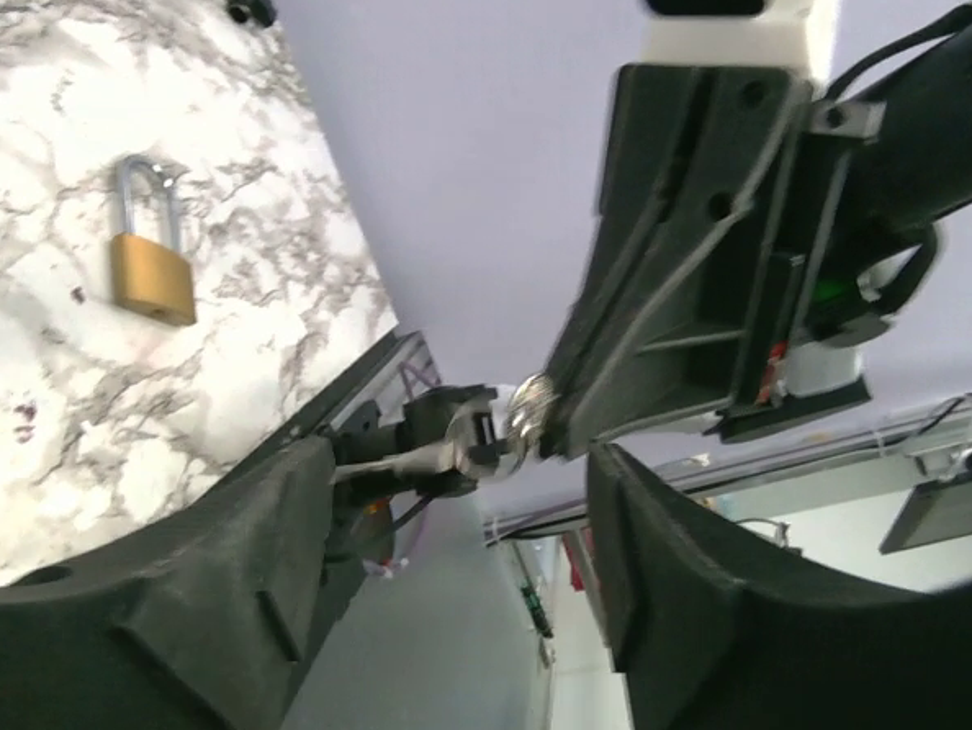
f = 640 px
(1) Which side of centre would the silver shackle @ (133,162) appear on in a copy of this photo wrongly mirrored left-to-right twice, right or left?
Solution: left
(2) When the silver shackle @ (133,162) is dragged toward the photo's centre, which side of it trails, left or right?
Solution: left
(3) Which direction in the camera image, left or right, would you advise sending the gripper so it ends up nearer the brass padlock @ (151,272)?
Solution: left
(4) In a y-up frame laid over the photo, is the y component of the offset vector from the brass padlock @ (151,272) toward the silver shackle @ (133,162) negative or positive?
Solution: positive
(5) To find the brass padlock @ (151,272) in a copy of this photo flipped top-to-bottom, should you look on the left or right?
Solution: left
